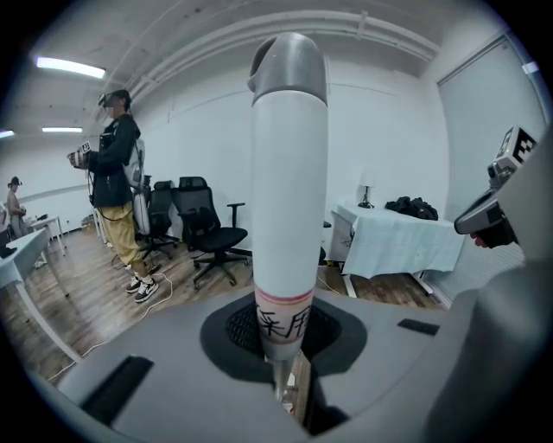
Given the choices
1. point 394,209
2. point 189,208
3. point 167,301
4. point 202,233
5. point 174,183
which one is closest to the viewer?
point 167,301

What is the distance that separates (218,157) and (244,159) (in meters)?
0.36

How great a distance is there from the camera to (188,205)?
124.8cm

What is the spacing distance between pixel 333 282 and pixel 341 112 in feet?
5.88

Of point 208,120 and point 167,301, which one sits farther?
point 208,120

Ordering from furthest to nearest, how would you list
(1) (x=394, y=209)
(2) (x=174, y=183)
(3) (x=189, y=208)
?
1. (2) (x=174, y=183)
2. (3) (x=189, y=208)
3. (1) (x=394, y=209)

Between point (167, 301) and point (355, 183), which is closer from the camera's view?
point (167, 301)

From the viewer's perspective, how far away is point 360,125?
3.481 feet

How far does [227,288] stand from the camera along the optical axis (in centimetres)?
110.0

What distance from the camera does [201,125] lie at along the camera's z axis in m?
1.38

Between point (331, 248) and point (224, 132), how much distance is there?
6.207 ft

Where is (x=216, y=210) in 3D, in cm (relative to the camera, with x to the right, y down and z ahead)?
(-80.1, -11.9, 161.0)

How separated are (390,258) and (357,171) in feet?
2.92

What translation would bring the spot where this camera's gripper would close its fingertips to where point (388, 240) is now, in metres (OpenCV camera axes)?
(0.747, 0.092, 0.622)

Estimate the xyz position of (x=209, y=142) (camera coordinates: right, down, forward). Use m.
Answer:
(-0.869, -0.987, 1.412)

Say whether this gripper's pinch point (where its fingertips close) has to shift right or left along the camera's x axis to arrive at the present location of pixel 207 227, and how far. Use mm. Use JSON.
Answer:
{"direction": "left", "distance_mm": 831}

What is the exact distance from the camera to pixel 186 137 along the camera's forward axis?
1.46m

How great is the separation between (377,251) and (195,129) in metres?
2.41

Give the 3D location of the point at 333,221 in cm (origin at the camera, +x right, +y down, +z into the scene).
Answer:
(61.3, 2.4, 136.3)

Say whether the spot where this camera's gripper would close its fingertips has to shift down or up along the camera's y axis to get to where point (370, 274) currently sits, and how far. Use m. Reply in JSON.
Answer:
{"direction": "down", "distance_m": 0.346}

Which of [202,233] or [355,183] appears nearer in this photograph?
[355,183]

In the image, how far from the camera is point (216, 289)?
3.510 ft

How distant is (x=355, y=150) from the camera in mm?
1142

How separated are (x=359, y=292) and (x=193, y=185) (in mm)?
2078

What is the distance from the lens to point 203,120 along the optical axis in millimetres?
1357

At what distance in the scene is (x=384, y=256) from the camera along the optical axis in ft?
2.50

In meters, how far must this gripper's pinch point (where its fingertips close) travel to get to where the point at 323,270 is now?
1.51
